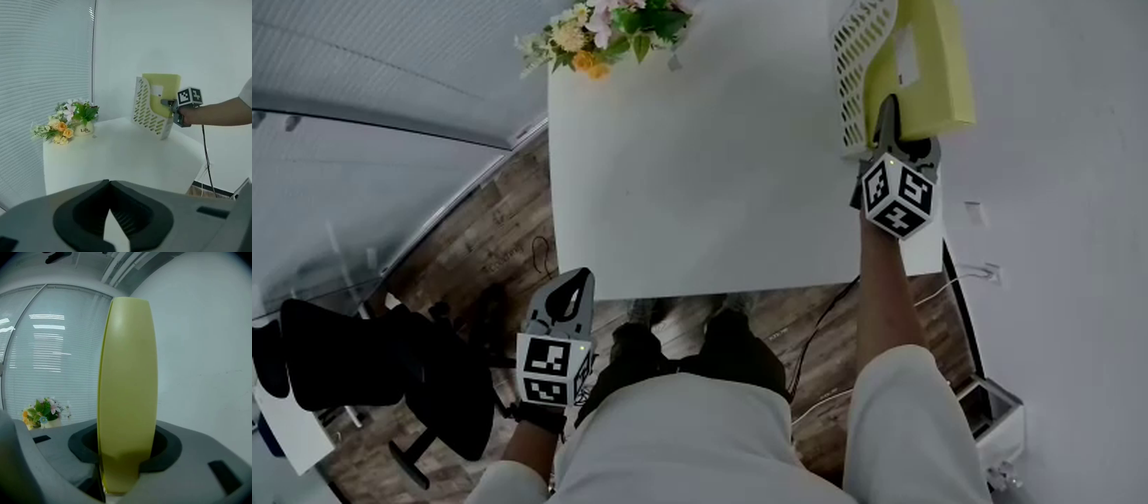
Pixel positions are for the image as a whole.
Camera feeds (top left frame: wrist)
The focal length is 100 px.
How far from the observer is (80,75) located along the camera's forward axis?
2.395ft

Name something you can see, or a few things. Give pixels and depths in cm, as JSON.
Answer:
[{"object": "folder", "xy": [162, 86], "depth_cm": 51.0}, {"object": "holder", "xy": [147, 109], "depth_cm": 59.5}]

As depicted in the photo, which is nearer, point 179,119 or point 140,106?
point 179,119

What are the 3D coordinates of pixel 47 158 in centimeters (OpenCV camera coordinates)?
(-31.2, 12.8, 30.1)

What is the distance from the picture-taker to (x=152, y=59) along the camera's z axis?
2.425 ft

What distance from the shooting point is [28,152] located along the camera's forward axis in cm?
49.6

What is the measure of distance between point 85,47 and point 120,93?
52.6 cm

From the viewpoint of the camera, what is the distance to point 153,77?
53.7cm

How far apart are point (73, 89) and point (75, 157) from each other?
0.62m

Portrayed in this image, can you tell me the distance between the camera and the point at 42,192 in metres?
0.64

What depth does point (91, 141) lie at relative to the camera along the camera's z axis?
1.484 feet

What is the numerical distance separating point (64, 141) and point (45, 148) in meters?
0.10

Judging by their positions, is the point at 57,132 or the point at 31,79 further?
the point at 31,79

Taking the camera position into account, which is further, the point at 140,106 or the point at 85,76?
the point at 85,76

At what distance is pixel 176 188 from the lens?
0.28m

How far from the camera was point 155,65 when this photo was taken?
2.439 ft

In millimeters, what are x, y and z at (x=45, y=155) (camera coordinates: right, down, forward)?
(-331, 121, 310)

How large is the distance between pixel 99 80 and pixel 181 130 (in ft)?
2.95
